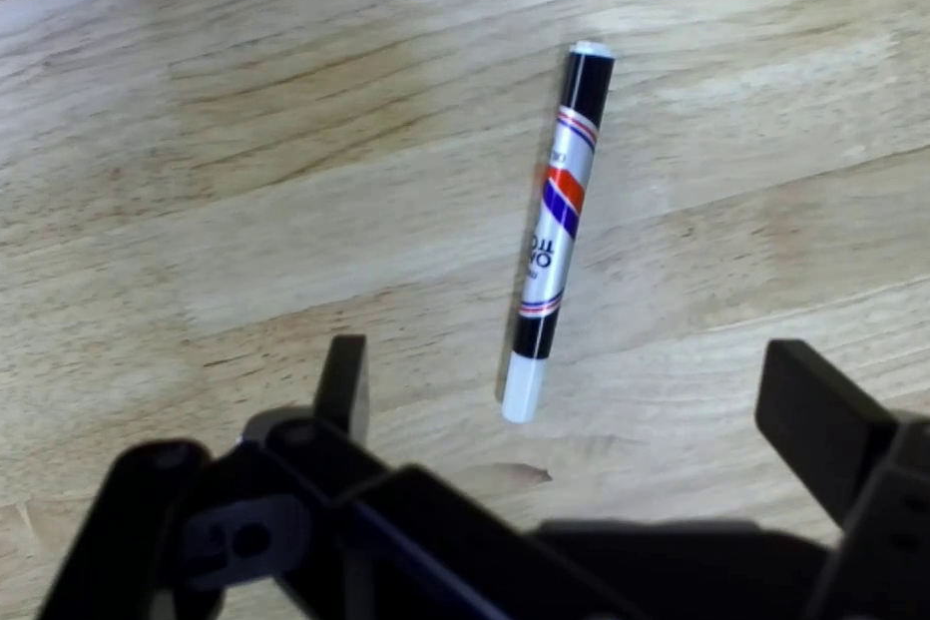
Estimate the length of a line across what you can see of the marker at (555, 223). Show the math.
Physical size ≈ 14.7 cm
Opposite edges: (512, 422), (595, 43)
Apparent size = √((595 - 512)² + (422 - 43)²) = 388 px
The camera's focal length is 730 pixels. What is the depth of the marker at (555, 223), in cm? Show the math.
Distance = focal length × physical size / apparent size = 730 × 14.7 / 388 = 27.7 cm
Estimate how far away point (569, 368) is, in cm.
30.2
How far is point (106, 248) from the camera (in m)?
0.285
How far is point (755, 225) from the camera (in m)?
0.285
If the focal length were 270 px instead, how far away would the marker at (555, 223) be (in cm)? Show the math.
Distance = focal length × physical size / apparent size = 270 × 14.7 / 388 = 10.2 cm
